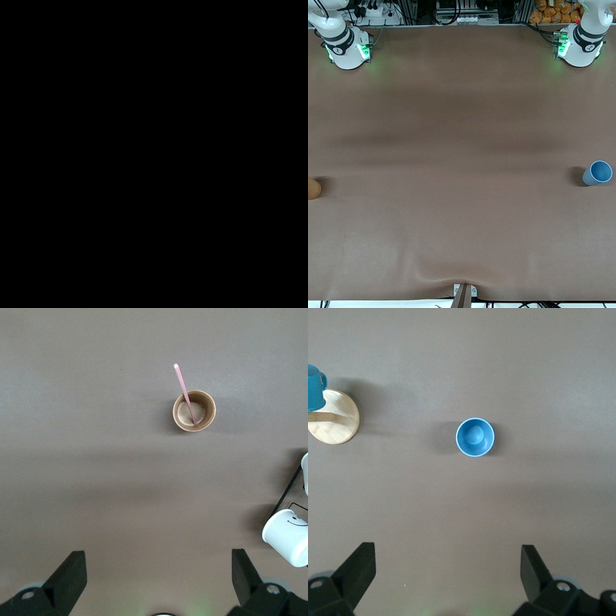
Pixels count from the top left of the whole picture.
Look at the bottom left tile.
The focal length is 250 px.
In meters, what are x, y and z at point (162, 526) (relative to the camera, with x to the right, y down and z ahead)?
(0.022, 0.169, 0.649)

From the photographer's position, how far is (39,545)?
700 millimetres

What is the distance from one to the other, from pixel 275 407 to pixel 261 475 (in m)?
0.167

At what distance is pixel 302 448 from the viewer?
56.9cm

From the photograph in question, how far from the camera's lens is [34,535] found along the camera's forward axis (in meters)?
0.695

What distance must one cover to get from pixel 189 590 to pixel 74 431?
522 mm

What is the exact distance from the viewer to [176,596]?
26.94 inches

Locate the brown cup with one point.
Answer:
(195, 411)

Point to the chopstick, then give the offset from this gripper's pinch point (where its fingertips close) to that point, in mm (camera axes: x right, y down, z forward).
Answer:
[184, 391], offset (52, -189, 283)

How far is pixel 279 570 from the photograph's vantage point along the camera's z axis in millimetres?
635

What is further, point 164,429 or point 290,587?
point 290,587

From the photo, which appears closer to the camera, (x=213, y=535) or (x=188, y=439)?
(x=188, y=439)

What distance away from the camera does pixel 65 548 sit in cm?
69.3

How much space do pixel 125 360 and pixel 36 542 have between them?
533mm

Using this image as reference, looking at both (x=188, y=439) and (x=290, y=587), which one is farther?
(x=290, y=587)

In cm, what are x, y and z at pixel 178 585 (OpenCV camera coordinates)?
(6.9, 34.3, 67.7)

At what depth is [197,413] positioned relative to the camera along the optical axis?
22.48 inches

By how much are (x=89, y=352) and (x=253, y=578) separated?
0.599 meters

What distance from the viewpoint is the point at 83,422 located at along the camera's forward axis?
62.1cm
